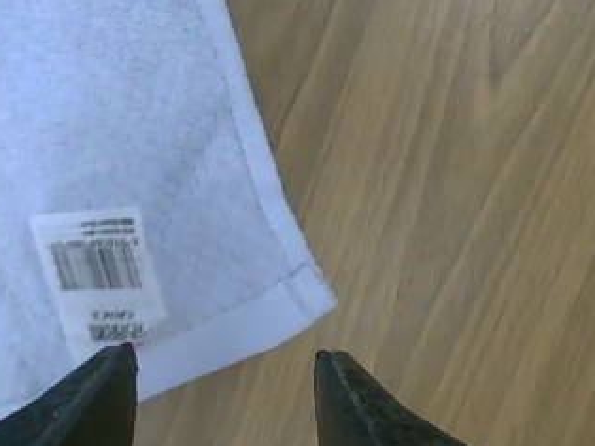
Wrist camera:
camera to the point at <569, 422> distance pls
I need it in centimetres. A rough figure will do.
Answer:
It's about 22 centimetres away.
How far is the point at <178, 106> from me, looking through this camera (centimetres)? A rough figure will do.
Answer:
That's 18 centimetres.
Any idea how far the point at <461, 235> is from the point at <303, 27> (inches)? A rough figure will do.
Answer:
3 inches
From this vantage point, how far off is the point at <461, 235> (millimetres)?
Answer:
Approximately 201 millimetres.
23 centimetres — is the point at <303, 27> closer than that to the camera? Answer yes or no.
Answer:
yes
